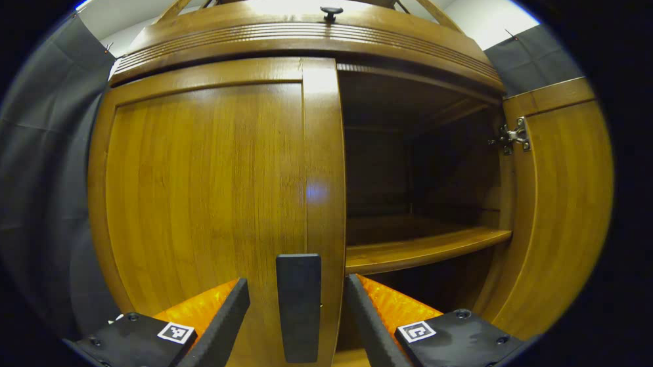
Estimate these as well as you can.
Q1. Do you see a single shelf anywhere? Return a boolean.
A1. True

